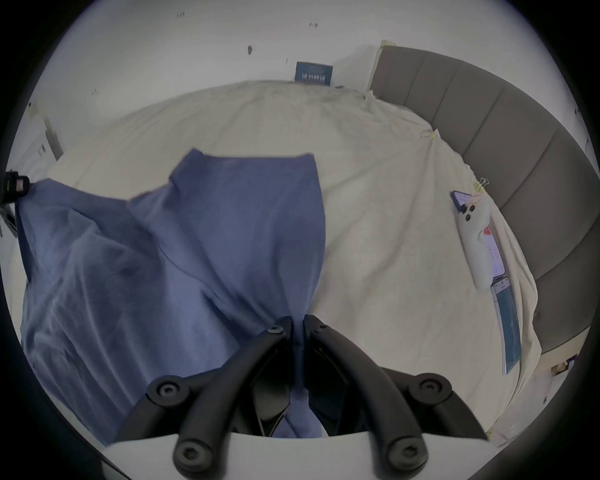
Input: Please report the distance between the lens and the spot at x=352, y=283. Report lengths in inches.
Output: Roughly 5.5 inches
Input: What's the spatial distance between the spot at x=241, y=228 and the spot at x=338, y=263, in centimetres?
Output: Roughly 9.1 centimetres
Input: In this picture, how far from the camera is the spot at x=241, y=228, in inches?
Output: Roughly 6.1 inches
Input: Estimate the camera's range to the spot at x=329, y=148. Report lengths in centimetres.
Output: Roughly 23.5 centimetres
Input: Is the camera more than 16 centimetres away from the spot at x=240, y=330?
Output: No
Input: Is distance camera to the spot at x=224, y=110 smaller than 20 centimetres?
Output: No
